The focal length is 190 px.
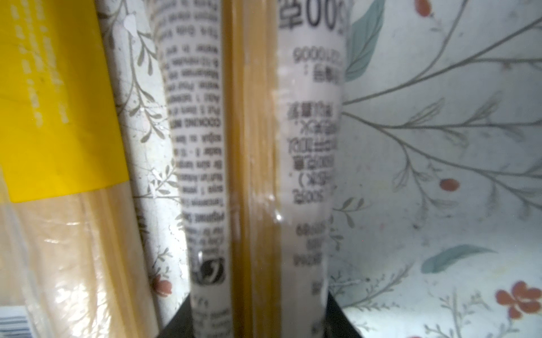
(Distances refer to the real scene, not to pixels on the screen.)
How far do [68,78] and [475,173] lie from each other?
0.174m

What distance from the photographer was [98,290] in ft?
0.272

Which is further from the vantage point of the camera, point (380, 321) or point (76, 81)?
point (380, 321)

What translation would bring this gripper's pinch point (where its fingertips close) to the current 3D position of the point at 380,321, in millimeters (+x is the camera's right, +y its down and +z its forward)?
(63, 26, 4)

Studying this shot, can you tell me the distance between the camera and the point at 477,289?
3.57 inches

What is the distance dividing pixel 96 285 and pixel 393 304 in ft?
0.461

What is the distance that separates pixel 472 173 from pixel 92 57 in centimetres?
17.2

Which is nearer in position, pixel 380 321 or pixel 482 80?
pixel 482 80

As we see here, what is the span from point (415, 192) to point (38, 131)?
0.521ft

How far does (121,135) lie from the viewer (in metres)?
0.096

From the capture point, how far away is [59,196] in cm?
7.6

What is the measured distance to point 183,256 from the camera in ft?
0.339

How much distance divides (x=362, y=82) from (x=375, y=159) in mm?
33

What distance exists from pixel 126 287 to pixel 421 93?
0.507 feet

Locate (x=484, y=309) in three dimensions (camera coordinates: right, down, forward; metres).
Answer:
(0.108, 0.066, 0.092)

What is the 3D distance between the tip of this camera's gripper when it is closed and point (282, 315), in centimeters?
4.1

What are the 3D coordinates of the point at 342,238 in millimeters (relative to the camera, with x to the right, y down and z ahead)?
(40, 34, 93)

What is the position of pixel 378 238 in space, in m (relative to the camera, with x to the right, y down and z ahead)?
(0.057, 0.034, 0.092)

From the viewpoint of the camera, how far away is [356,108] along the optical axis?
84 millimetres

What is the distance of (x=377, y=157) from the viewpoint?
86 mm

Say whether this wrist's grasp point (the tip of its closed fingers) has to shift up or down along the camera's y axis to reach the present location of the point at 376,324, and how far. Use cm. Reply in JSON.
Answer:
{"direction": "down", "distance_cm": 2.8}

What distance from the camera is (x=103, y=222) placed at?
82 mm

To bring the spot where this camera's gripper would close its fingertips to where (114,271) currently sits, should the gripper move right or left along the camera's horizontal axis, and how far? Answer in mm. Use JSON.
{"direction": "left", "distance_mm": 64}

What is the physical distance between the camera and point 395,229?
0.296 feet
